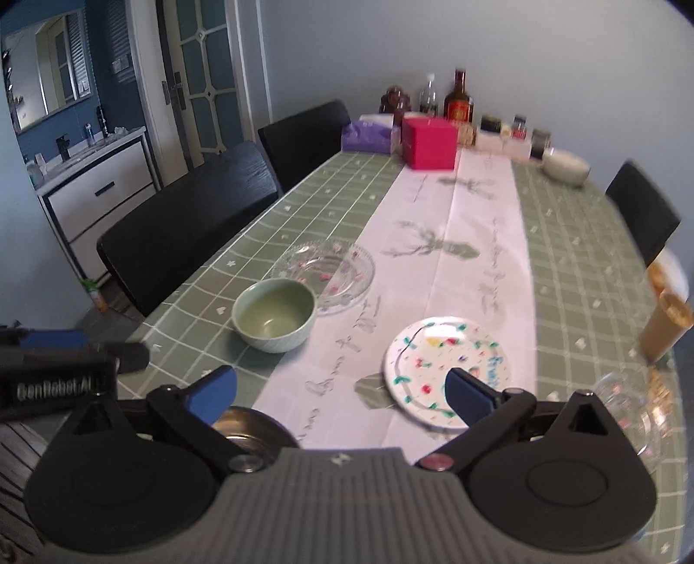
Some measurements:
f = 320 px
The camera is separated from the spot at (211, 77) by 52.4 inches.
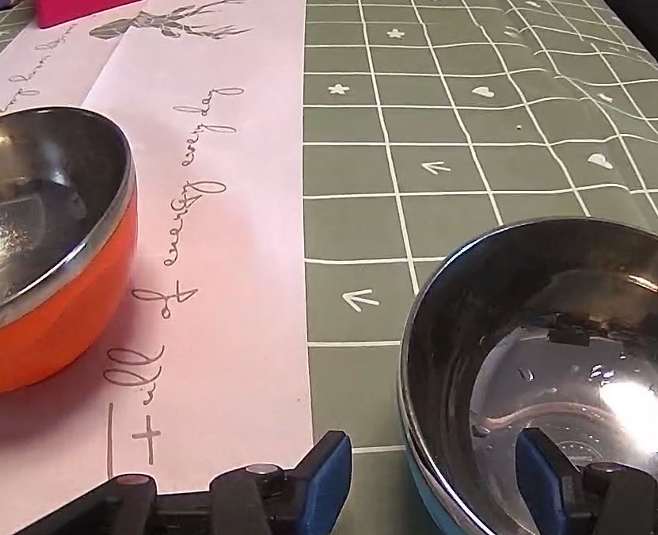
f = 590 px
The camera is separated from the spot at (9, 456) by 7.8 inches.
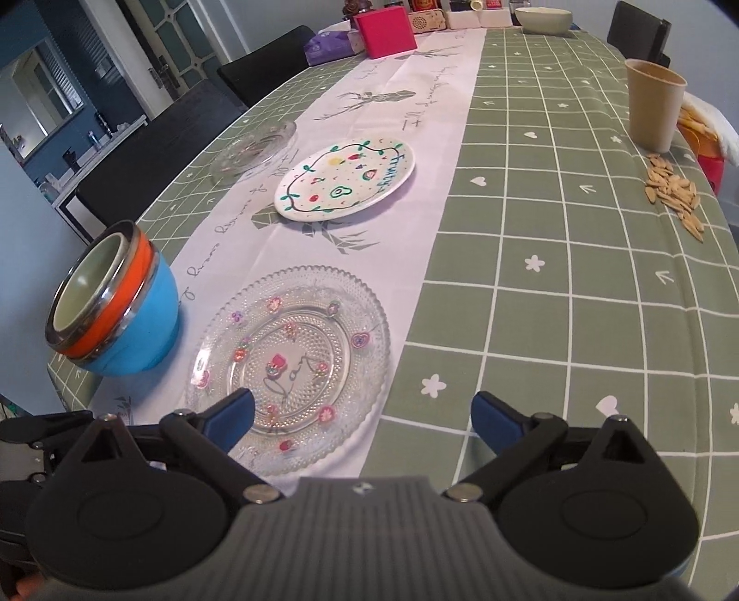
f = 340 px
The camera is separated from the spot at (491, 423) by 4.4 inches.
